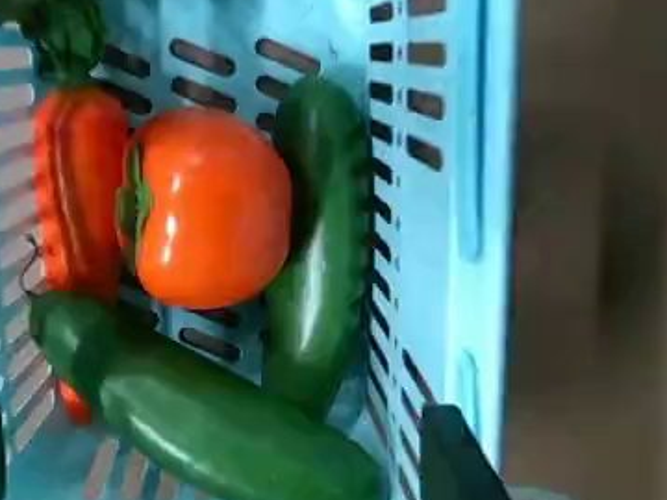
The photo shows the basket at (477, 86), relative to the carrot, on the right.
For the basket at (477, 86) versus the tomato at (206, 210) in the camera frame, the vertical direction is up.
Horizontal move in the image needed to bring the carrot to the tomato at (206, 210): right.
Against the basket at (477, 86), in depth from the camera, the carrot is farther.
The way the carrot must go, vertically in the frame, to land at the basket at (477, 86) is up.
